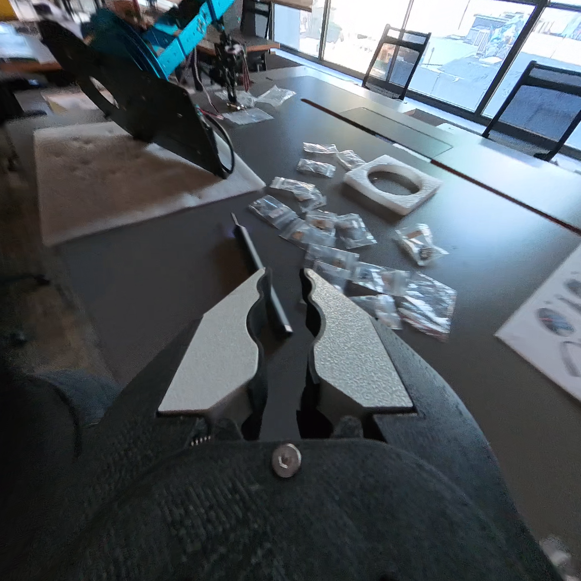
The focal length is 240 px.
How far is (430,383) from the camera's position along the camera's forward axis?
70 mm

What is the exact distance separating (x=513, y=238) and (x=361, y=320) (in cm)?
39.5

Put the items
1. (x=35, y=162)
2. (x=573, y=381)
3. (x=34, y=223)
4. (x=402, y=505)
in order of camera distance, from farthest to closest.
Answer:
1. (x=34, y=223)
2. (x=35, y=162)
3. (x=573, y=381)
4. (x=402, y=505)

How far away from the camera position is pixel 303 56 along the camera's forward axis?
149.75 inches

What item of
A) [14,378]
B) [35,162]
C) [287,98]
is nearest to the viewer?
[14,378]

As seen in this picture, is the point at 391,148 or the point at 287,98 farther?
the point at 287,98

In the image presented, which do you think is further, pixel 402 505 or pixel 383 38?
pixel 383 38

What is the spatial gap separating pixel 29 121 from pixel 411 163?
712 mm

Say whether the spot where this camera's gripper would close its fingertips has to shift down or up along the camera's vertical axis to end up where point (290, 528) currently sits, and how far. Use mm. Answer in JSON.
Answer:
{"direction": "down", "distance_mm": 54}

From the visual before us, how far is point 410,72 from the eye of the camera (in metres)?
2.055

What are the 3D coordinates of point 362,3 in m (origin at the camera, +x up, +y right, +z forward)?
(3.528, 0.890, 2.993)

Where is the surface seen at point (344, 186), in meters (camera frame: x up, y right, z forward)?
(0.169, 0.087, 0.396)

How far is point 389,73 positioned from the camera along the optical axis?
2.184 metres

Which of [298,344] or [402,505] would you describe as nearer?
[402,505]

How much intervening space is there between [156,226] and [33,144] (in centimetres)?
31.2

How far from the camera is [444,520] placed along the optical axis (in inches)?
1.66

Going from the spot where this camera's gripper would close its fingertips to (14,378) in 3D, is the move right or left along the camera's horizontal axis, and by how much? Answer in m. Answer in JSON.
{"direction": "left", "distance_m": 0.218}

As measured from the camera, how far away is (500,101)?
2523 millimetres

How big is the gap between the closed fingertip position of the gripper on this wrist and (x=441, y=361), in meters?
0.180

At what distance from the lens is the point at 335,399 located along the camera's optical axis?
6.8 centimetres

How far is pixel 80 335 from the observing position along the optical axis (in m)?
1.245

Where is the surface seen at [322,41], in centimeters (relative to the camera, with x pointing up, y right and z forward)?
(357.5, 45.4, 349.7)

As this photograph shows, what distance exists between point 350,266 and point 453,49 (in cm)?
384.1

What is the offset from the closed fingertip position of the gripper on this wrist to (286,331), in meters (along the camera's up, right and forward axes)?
(-0.051, -0.002, 0.067)

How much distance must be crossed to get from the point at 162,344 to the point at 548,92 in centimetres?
257.5

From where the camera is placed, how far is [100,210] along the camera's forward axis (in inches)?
12.34
